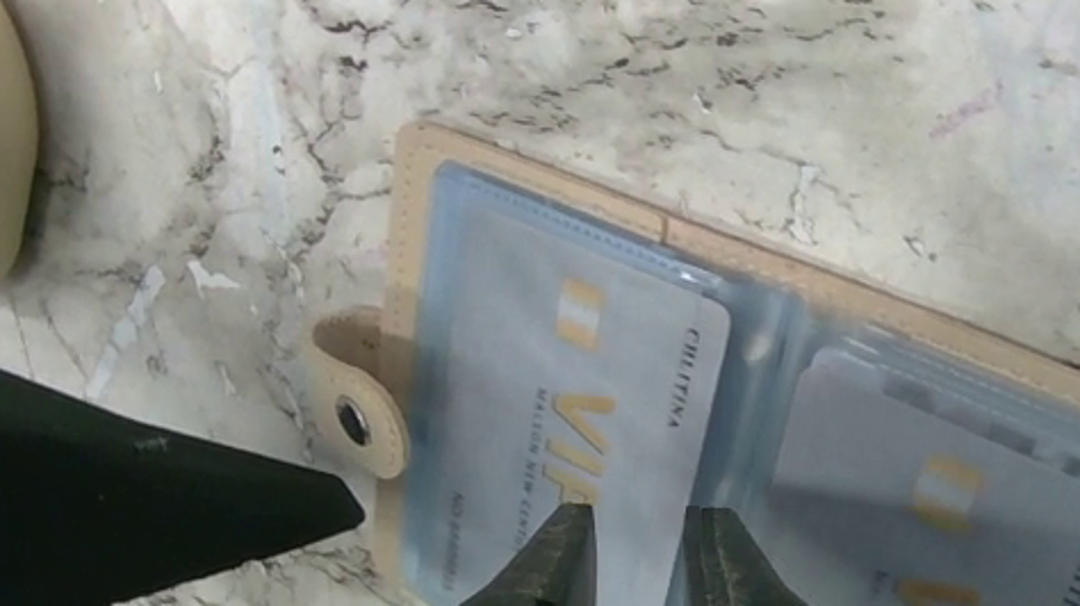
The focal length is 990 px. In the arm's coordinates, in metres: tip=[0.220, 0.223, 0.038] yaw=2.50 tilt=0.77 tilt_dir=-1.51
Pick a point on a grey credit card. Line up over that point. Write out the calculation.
Grey credit card: pixel (570, 397)
Going straight down, the gripper lands at: (729, 467)
Offset right in the picture ≈ -0.034 m
Offset up in the picture ≈ 0.007 m
Picture right, in the arm's axes = (cos(yaw), sin(yaw)) = (cos(2.50), sin(2.50)) = (-0.801, 0.598)
Picture up, in the arm's axes = (-sin(yaw), cos(yaw)) = (-0.598, -0.801)
Move = offset right * picture right + offset up * picture up = -0.034 * (-0.801, 0.598) + 0.007 * (-0.598, -0.801) = (0.023, -0.026) m
New position = tip + move = (0.220, 0.223) + (0.023, -0.026) = (0.243, 0.197) m
Distance to move = sqrt(0.023^2 + (-0.026)^2) = 0.035 m
Lined up before the move (within 0.02 m)? 0.035 >= 0.02, so no
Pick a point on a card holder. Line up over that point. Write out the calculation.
Card holder: pixel (1046, 538)
Going straight down, the gripper lands at: (729, 467)
Offset right in the picture ≈ 0.053 m
Offset up in the picture ≈ -0.001 m
Picture right, in the arm's axes = (cos(yaw), sin(yaw)) = (cos(2.50), sin(2.50)) = (-0.801, 0.598)
Picture up, in the arm's axes = (-sin(yaw), cos(yaw)) = (-0.598, -0.801)
Move = offset right * picture right + offset up * picture up = 0.053 * (-0.801, 0.598) + (-0.001) * (-0.598, -0.801) = (-0.042, 0.032) m
New position = tip + move = (0.220, 0.223) + (-0.042, 0.032) = (0.178, 0.255) m
Distance to move = sqrt((-0.042)^2 + 0.032^2) = 0.053 m
Lined up before the move (within 0.02 m)? 0.053 >= 0.02, so no
